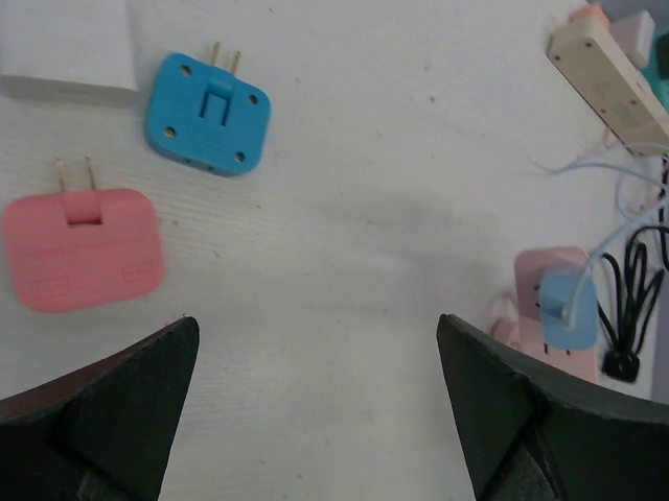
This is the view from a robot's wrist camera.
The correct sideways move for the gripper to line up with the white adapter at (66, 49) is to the left.
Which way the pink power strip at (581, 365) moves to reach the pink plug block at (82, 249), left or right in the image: left.
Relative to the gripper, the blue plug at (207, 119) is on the left.
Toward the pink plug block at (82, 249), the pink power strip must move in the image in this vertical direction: up.
